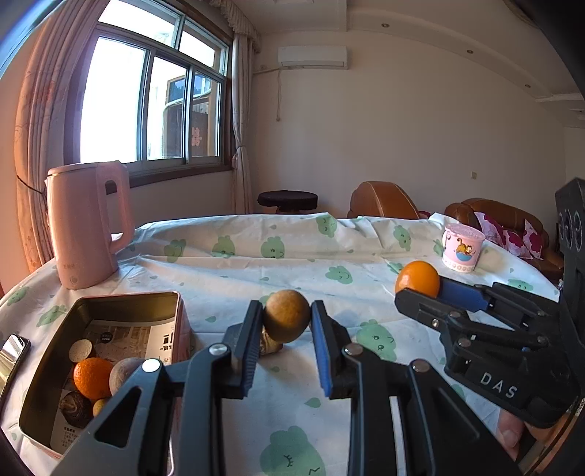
- Let me know the depth of the surface at 362,192. Roughly is fine.
- 1.67 meters
- Which is at less depth: the brown round fruit at pixel 287,320 or the surface at 220,161?
- the brown round fruit at pixel 287,320
- Can you tell if the surface at 387,99 is closer to the camera than the surface at 267,421?
- no
- How far is the surface at 375,333 located from the surface at 220,161? Roughly is fine.
- 2.29 meters
- Estimate depth: the surface at 393,243. Roughly is fine.
- 0.44 meters
- The surface at 267,421 and the brown round fruit at pixel 287,320: distance? Roughly is fine.
- 0.10 meters
- Of the surface at 258,271 and the surface at 375,333, which sits deeper in the scene?
- the surface at 258,271
